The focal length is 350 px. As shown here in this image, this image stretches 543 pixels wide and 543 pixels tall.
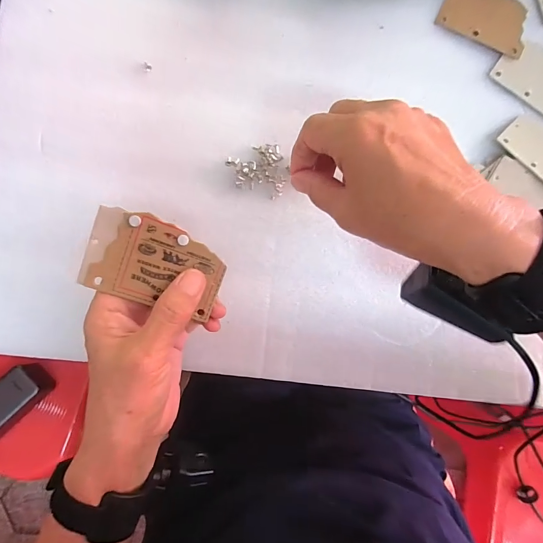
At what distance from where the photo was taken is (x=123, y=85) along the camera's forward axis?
1.000ft

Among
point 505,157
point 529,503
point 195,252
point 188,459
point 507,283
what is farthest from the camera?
point 529,503

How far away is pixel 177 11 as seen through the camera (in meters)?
0.315

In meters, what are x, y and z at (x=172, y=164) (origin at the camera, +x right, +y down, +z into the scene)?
(-0.083, -0.088, 0.299)

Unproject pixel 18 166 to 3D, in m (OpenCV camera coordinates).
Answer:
(-0.204, -0.084, 0.283)

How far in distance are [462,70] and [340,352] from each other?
27.0cm

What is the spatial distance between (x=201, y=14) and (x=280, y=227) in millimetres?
197

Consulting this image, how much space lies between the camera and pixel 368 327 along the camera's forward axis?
0.287 m

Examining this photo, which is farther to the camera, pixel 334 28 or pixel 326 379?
pixel 334 28

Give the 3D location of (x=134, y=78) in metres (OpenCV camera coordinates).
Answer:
(-0.116, -0.162, 0.306)

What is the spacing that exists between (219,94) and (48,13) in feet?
0.499

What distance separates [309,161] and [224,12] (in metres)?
0.180

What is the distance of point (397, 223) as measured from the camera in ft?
0.621

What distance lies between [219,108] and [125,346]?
0.710 ft

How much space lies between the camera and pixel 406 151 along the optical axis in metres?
0.189

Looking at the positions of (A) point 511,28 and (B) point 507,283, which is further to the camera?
(A) point 511,28

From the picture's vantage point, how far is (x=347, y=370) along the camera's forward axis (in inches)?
11.03

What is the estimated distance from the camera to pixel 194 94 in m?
0.311

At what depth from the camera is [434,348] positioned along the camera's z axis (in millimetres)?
284

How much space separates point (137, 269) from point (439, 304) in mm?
195

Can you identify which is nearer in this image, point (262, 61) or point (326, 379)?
point (326, 379)

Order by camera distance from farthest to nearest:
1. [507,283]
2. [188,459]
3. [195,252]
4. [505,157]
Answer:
[505,157], [188,459], [195,252], [507,283]

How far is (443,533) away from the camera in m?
0.271
